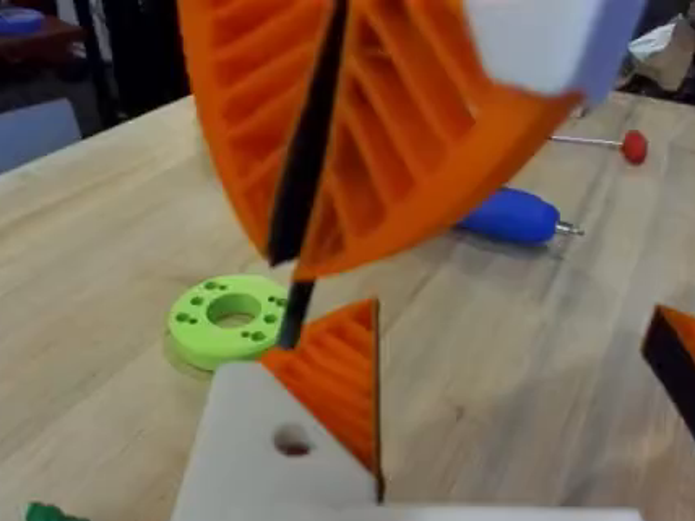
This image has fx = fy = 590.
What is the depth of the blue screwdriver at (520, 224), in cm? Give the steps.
True span ≈ 4.3 cm
Endpoints: (517, 243), (527, 193)
Span in pixels = √((527 - 517)² + (243 - 193)²) = 51 px
Distance = focal length · true span / span in pixels = 590 · 4.3 / 51 = 49.7 cm
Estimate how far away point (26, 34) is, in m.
1.352
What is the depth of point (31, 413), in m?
0.361
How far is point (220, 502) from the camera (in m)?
0.101
